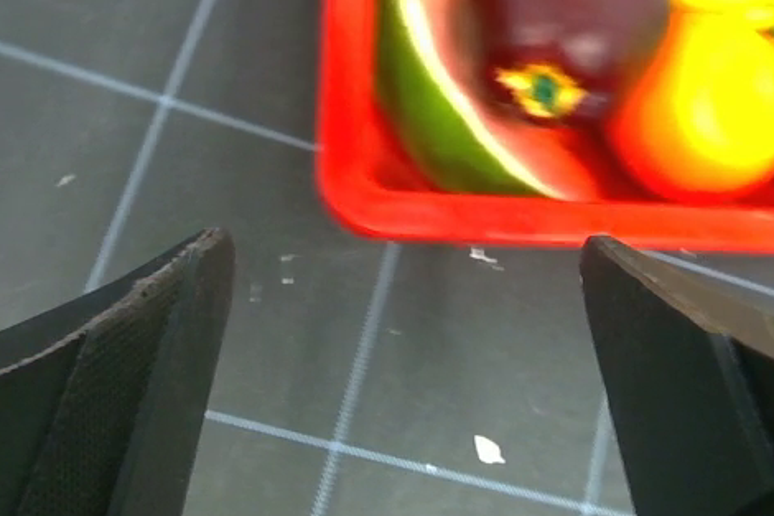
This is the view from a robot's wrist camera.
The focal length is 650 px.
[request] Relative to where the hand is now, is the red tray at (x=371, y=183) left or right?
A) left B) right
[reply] A)
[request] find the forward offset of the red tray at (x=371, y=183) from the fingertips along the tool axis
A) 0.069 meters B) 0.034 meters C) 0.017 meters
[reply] B)
